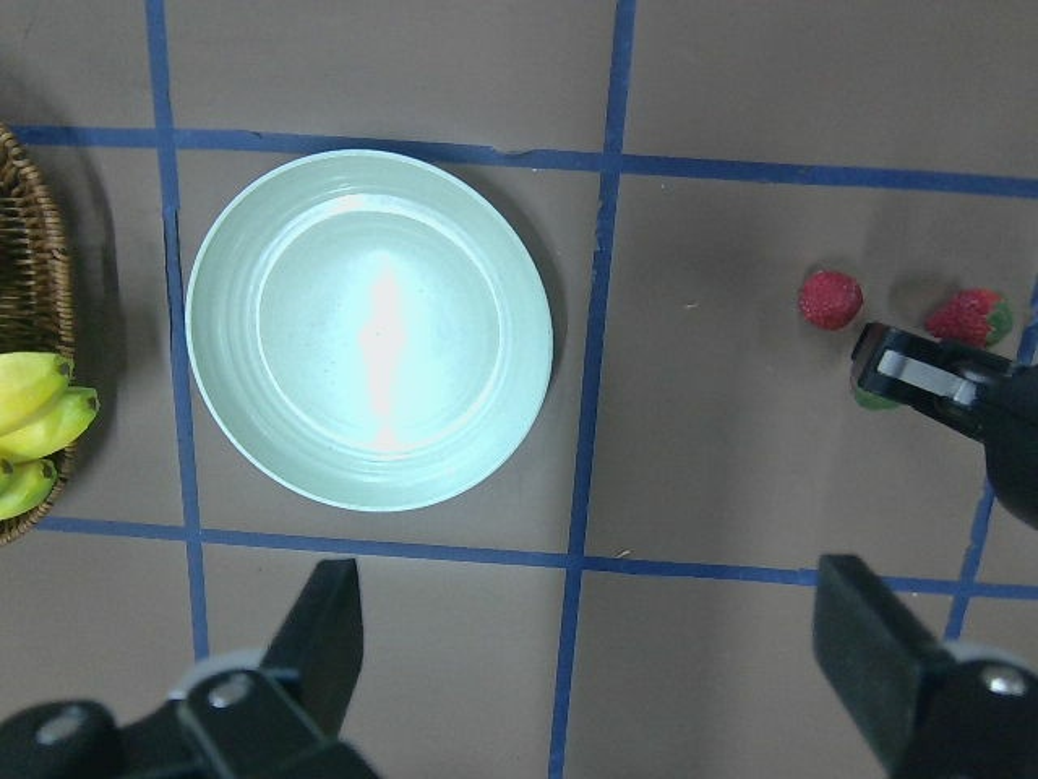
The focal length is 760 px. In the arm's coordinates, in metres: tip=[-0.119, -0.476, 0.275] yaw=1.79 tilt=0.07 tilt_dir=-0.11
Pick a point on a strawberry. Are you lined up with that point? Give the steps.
Strawberry: at (831, 296)
Spot straight below the gripper: (573, 326)
Gap right in the image ≈ 0.130 m
Gap up in the image ≈ 0.019 m
Image right, in the arm's axes = (cos(yaw), sin(yaw)) = (cos(1.79), sin(1.79)) = (-0.217, 0.976)
Image up, in the arm's axes = (-sin(yaw), cos(yaw)) = (-0.976, -0.217)
Move = gap right * image right + gap up * image up = 0.130 * (-0.217, 0.976) + 0.019 * (-0.976, -0.217) = (-0.047, 0.123) m
Goal = tip + move = (-0.119, -0.476) + (-0.047, 0.123) = (-0.166, -0.353) m
Distance to move = sqrt((-0.047)^2 + 0.123^2) = 0.132 m
Lined up (within 0.02 m)? 0.132 >= 0.02, so no
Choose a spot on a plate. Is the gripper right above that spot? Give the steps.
Plate: at (368, 317)
Spot straight below the gripper: (573, 326)
Gap right in the image ≈ -0.112 m
Gap up in the image ≈ 0.008 m
Image right, in the arm's axes = (cos(yaw), sin(yaw)) = (cos(1.79), sin(1.79)) = (-0.217, 0.976)
Image up, in the arm's axes = (-sin(yaw), cos(yaw)) = (-0.976, -0.217)
Move = gap right * image right + gap up * image up = -0.112 * (-0.217, 0.976) + 0.008 * (-0.976, -0.217) = (0.016, -0.111) m
Goal = tip + move = (-0.119, -0.476) + (0.016, -0.111) = (-0.103, -0.587) m
Distance to move = sqrt(0.016^2 + (-0.111)^2) = 0.112 m
Lined up (within 0.02 m)? 0.112 >= 0.02, so no
